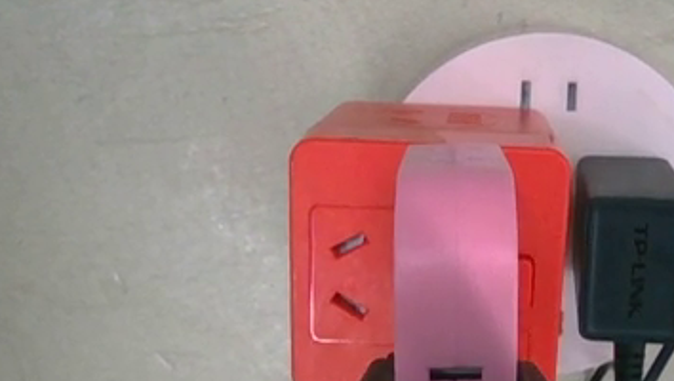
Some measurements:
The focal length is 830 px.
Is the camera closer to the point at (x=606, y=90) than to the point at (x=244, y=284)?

yes

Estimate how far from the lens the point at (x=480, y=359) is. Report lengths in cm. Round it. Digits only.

11

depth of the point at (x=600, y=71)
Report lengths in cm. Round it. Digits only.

22

